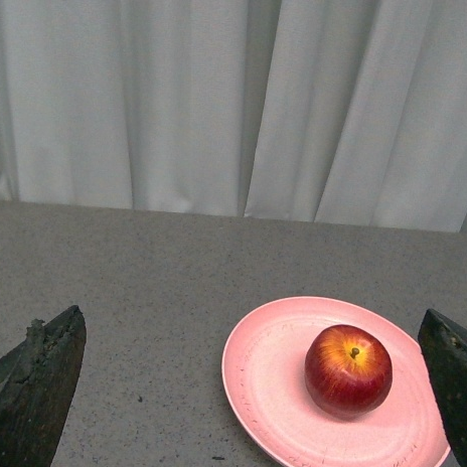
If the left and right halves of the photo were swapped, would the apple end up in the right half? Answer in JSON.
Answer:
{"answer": "no"}
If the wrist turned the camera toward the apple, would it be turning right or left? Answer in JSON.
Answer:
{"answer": "right"}
